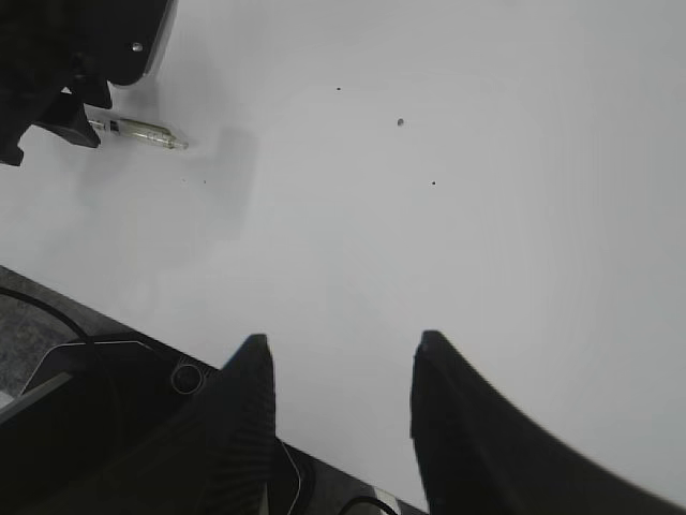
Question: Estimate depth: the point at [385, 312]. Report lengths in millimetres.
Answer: Its depth is about 393 mm.

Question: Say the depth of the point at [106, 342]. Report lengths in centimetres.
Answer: That's 105.8 cm.

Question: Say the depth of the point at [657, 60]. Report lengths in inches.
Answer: About 17.5 in.

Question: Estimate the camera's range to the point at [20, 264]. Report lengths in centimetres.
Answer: Estimated at 40.2 cm.

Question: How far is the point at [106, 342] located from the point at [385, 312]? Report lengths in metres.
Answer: Around 0.849 m.

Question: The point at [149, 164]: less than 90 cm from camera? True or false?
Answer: true

